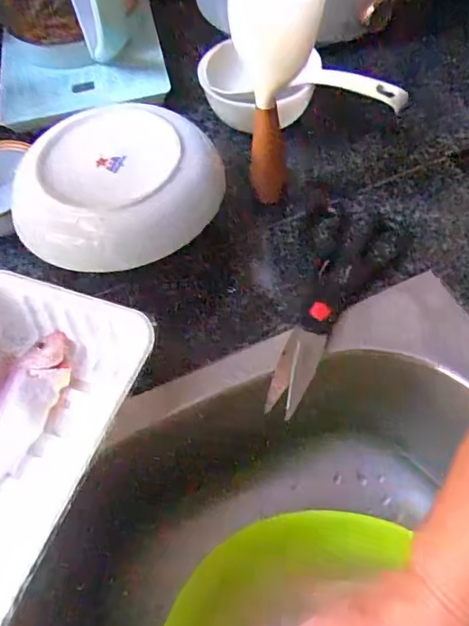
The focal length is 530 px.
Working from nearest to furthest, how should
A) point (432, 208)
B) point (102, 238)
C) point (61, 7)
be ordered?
point (102, 238), point (432, 208), point (61, 7)

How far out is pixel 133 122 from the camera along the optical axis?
42.3cm

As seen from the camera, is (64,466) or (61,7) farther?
(61,7)

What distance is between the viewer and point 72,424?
1.251ft

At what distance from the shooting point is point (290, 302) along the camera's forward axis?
42.7 cm

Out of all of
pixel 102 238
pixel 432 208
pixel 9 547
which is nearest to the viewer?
pixel 9 547

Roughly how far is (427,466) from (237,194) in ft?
1.004

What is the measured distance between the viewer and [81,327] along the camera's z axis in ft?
1.286

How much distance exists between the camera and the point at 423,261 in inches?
17.36

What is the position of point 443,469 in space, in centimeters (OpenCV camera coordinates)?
(19.2, 14.4, 48.9)

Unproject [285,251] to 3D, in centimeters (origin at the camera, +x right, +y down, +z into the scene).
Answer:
(4.4, -5.3, 45.3)

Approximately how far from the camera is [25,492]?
35.9cm

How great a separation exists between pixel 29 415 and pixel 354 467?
12.03 inches

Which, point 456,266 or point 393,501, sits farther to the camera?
point 393,501

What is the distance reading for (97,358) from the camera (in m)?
0.394

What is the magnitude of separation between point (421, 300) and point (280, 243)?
126 millimetres

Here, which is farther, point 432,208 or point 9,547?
point 432,208

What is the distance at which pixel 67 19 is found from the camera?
56.7cm

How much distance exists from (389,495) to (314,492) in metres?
0.069

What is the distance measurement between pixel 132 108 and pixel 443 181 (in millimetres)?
288

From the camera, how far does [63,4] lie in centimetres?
54.9

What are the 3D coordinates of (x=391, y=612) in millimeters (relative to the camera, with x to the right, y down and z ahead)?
(94, 179, 319)

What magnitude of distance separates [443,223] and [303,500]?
288 mm
